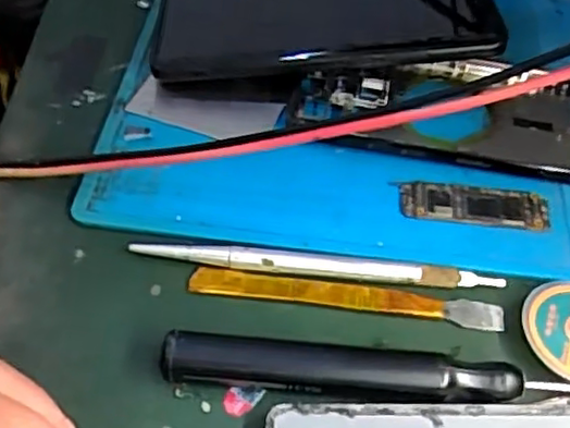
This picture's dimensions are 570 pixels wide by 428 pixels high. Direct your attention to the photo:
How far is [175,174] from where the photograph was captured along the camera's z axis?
11.91 inches

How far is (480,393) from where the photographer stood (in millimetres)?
234

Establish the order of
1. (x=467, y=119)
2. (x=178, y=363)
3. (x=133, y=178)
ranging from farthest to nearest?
(x=467, y=119), (x=133, y=178), (x=178, y=363)

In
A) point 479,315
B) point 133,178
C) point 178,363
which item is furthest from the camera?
point 133,178

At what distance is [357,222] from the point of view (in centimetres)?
28.9

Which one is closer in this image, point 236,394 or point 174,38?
point 236,394

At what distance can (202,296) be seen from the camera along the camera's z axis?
0.873ft

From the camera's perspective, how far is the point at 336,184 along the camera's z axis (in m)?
0.302

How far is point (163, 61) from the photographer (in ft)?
1.079

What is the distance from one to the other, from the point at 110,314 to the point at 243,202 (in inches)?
2.82

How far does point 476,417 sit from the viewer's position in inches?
9.07

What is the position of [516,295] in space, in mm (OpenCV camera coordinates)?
(92, 32, 271)

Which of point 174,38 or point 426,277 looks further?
point 174,38

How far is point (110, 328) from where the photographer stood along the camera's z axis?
0.257 metres

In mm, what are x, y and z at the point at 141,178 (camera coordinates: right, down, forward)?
(-61, -15, 301)

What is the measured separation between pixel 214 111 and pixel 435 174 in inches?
4.19

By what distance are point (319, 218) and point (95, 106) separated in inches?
4.88

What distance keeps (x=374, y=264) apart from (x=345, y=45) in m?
0.109

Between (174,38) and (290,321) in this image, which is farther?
(174,38)

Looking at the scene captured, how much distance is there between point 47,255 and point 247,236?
3.08 inches

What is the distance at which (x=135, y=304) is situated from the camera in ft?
0.864

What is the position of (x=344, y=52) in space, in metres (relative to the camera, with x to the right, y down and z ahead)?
(0.027, -0.074, 0.319)

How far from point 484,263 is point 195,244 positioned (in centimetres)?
11.7
